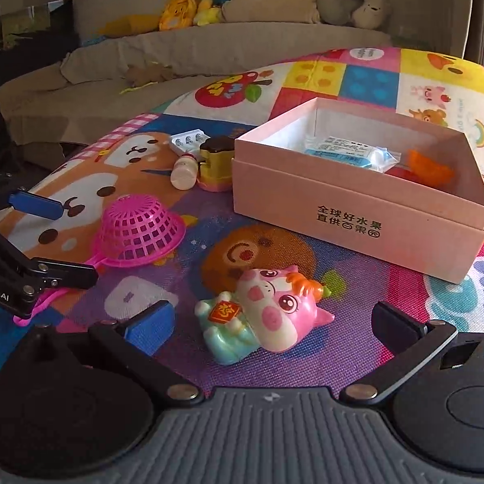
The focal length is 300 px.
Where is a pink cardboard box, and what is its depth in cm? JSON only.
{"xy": [431, 231], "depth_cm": 19.0}
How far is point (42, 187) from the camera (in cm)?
30.6
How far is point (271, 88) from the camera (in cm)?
49.0
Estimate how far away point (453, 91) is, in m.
0.434
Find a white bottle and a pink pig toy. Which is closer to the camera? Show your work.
White bottle: at (185, 169), depth: about 28.7 cm
Pink pig toy: at (271, 310), depth: about 12.6 cm
Comparison: 12.6 < 28.7
Answer: pink pig toy
